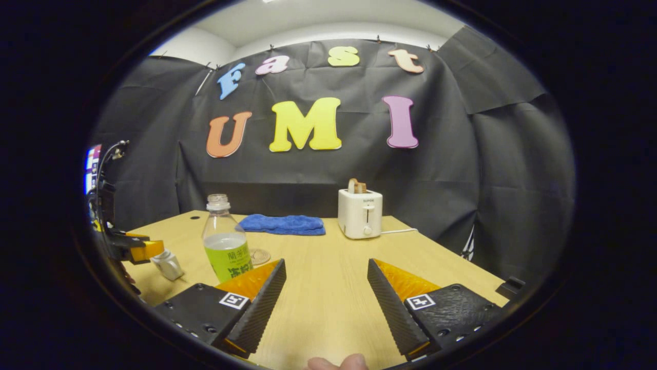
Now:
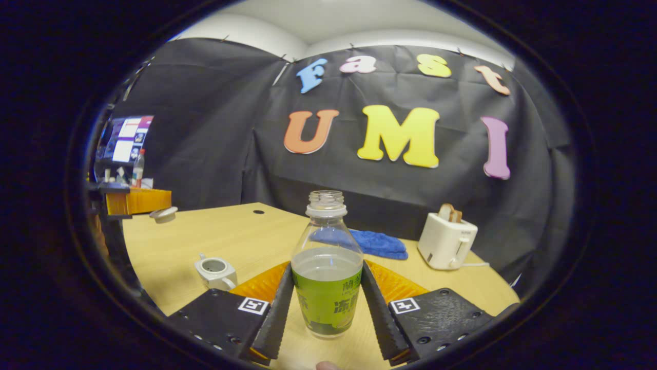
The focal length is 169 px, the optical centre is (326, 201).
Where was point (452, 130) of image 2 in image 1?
[355, 113]
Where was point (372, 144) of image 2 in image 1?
[281, 137]
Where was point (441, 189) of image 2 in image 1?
[347, 166]
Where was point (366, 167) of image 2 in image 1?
[278, 159]
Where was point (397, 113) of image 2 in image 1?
[302, 106]
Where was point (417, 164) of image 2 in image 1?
[322, 148]
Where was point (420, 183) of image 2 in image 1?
[328, 165]
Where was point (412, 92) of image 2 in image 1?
[318, 84]
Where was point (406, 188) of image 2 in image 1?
[316, 172]
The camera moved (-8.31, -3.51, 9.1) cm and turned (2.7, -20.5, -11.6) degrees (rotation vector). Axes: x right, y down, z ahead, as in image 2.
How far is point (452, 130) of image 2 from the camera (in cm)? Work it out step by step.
Match in image 1: (355, 113)
Lens distortion: too large to triangulate
Depth ≈ 54.6 cm
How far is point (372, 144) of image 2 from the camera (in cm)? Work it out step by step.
Match in image 1: (281, 137)
Lens distortion: too large to triangulate
Depth ≈ 74.4 cm
